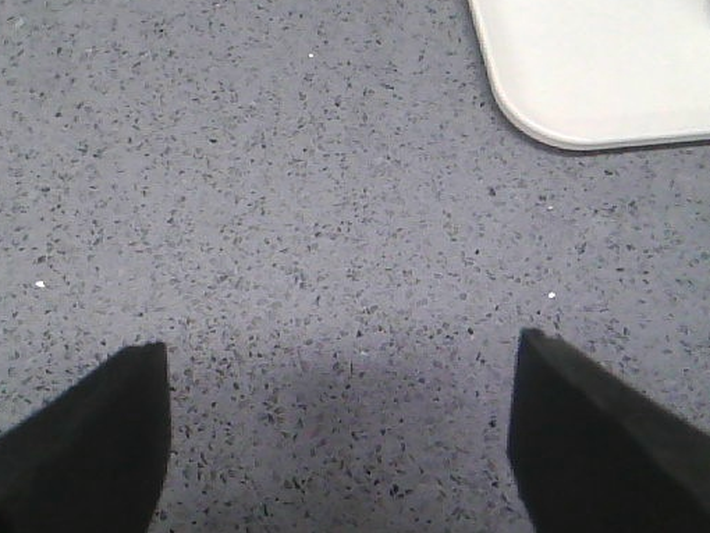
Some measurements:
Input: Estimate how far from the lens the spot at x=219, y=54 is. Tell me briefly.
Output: Roughly 11.5 inches.
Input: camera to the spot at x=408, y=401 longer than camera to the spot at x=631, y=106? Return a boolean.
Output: False
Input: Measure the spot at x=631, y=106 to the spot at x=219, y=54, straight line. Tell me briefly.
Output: It's about 7.1 inches.
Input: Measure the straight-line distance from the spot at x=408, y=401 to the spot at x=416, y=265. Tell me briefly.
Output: Around 2.0 inches.
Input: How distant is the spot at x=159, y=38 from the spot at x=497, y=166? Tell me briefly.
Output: I'd say 6.2 inches.
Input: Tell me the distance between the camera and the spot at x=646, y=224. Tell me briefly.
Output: Around 10.7 inches.
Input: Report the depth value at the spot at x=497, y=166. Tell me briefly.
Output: It's about 11.0 inches away.
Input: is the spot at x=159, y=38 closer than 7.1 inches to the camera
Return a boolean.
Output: False
